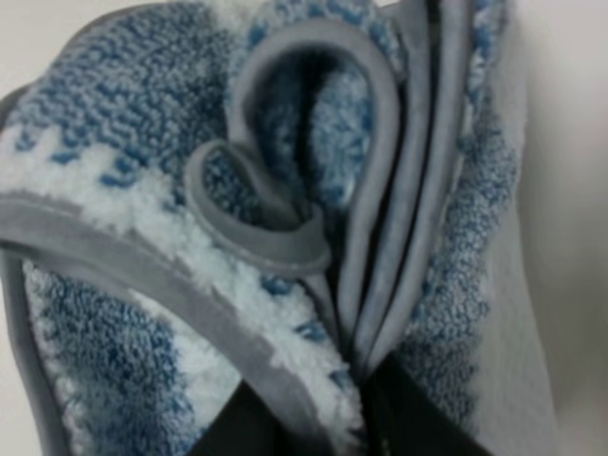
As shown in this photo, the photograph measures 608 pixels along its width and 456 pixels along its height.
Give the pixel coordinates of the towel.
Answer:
(237,218)

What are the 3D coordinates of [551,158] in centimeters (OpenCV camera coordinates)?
(10.0, -2.7, 23.4)

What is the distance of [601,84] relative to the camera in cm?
23.3

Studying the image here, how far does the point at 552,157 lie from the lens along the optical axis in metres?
0.234

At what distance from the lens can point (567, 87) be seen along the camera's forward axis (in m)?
0.233

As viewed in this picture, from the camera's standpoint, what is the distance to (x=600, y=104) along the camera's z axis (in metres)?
0.233

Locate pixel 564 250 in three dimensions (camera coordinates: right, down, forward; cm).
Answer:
(10.6, 1.0, 23.7)

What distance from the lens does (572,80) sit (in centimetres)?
23.2

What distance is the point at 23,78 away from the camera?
231 mm

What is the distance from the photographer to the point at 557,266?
237 mm

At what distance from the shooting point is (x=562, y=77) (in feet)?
0.762
